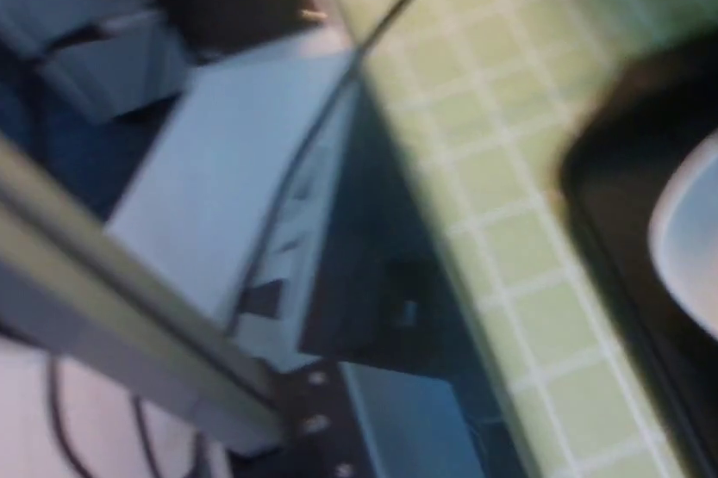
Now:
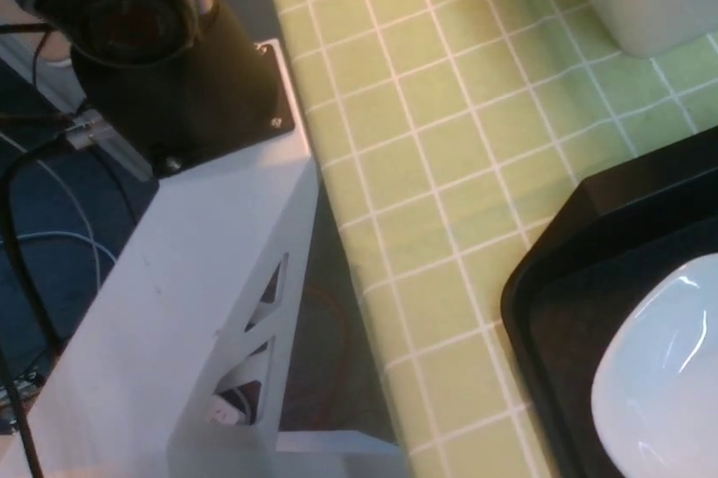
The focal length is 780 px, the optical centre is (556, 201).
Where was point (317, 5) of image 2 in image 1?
out of view
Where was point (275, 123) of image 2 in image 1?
[306, 18]
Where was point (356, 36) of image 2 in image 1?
out of view
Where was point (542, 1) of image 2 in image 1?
out of view
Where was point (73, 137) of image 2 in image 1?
[111, 21]
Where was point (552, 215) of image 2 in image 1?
[596, 100]
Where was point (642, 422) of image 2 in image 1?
[694, 269]
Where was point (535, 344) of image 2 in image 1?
[586, 210]
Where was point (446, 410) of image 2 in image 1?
[508, 269]
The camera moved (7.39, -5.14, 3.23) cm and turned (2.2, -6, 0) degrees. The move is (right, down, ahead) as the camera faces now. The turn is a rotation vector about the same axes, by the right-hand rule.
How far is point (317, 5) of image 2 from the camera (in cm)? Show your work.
In image 1: out of view, so can't triangulate
Depth ≈ 56.5 cm
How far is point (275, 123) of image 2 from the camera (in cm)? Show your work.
In image 1: (306, 18)
Lens distortion: small
Without the rotation = (306, 18) rotated by (-2.2, 6, 0) degrees = (395, 54)
Parallax in x = 395 - 275 = 120 px
Pixels from centre = 395 - 556 = -161 px
Depth = (focal length × move right - pixels from centre × move ahead) / parallax = (780 × 7.39 - (-161) × 3.23) / 120 = (5764.2 - (-520.03)) / 120 = 6284.23 / 120 = 52.4 cm
